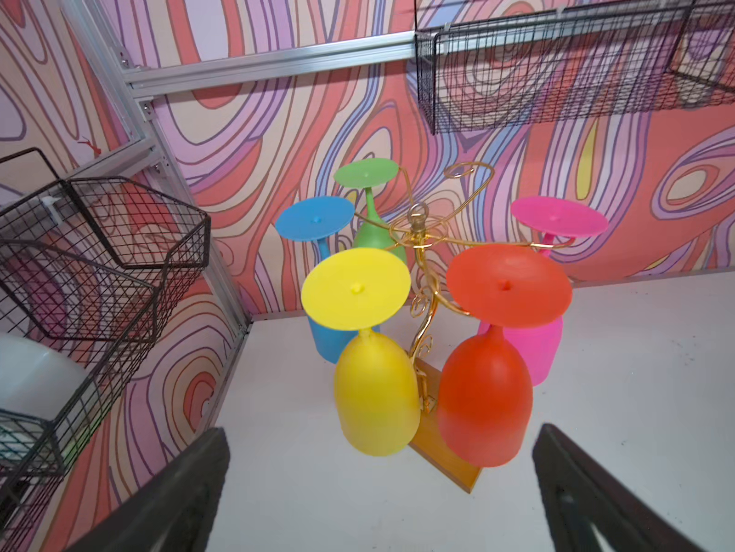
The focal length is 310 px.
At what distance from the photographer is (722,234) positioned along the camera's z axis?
0.616 metres

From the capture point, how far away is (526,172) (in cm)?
56.2

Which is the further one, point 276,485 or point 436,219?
point 436,219

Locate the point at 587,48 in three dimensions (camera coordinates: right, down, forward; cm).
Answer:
(33.5, -32.3, 45.3)

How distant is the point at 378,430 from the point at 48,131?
1.628ft

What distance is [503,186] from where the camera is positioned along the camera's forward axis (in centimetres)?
57.8

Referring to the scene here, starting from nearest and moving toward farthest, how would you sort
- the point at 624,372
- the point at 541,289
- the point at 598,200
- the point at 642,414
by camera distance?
the point at 541,289 < the point at 642,414 < the point at 624,372 < the point at 598,200

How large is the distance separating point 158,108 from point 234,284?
1.116 feet

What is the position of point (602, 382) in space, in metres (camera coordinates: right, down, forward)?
(0.382, 0.159, 0.491)

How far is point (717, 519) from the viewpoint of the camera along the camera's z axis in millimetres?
351

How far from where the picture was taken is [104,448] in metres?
0.415

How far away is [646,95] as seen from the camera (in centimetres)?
48.3

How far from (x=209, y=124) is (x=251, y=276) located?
0.294 metres

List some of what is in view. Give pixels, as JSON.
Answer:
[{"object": "green glass", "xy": [366, 171]}, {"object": "pink glass", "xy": [543, 348]}, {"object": "blue glass", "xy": [315, 217]}, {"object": "red glass", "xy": [485, 401]}, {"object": "hanging yellow glass", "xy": [375, 401]}]

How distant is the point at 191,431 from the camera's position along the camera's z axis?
573 millimetres

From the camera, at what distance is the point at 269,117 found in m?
0.517

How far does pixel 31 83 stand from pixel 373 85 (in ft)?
1.392

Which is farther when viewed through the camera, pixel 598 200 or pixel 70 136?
pixel 598 200
